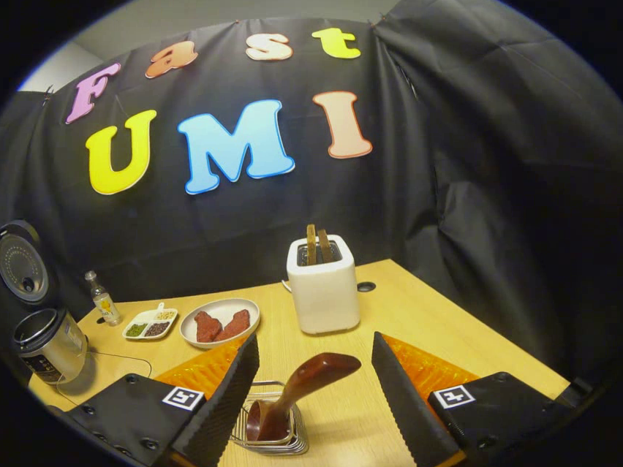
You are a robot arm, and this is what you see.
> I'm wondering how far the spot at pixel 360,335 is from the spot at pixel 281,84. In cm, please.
90.5
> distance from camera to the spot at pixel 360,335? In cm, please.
38.0
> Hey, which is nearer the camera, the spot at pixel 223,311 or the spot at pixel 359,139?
spot at pixel 223,311
